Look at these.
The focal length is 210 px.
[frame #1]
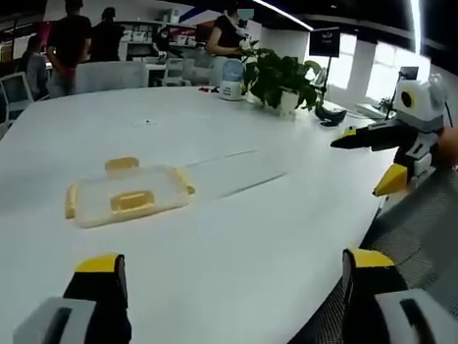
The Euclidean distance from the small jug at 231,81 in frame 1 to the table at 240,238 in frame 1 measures 33.4 inches.
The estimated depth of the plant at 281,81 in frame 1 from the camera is 29.8 inches.
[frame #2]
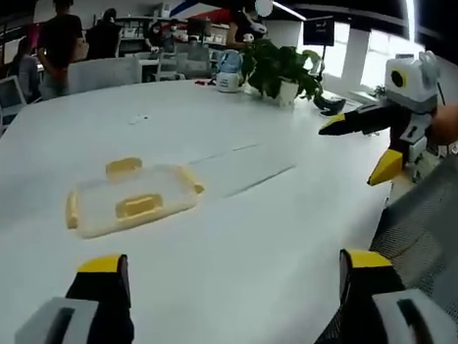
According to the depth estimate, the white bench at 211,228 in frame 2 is 9.9 inches from the camera.
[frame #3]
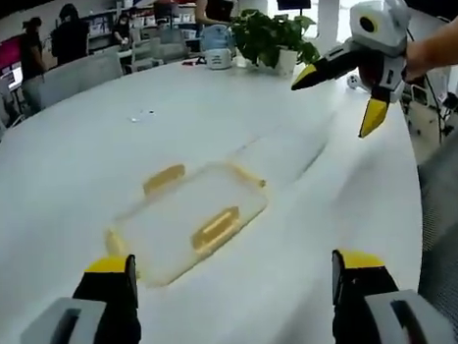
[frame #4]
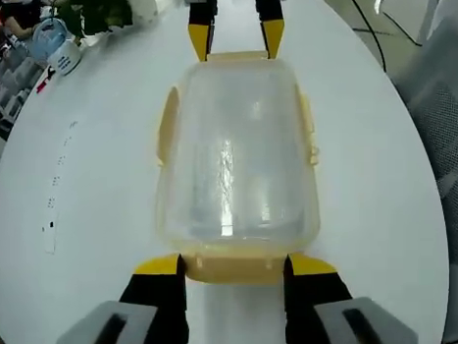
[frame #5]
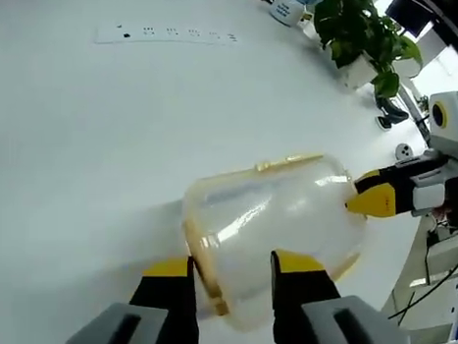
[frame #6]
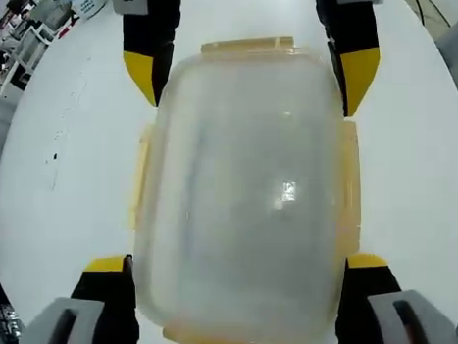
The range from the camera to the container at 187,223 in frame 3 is 8.9 inches.
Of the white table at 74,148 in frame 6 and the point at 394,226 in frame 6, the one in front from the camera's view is the point at 394,226 in frame 6.
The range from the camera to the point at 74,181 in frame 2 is 11.0 inches.
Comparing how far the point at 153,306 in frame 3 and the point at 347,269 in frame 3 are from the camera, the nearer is the point at 347,269 in frame 3.
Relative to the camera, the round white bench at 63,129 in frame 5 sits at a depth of 6.4 inches.
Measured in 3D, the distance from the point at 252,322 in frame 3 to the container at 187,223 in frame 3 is 5.0 inches.
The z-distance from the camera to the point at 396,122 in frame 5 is 23.1 inches.
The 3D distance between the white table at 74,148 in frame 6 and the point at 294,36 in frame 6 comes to 12.9 inches.
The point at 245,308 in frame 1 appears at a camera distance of 6.9 inches.
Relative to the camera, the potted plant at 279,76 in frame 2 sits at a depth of 29.4 inches.
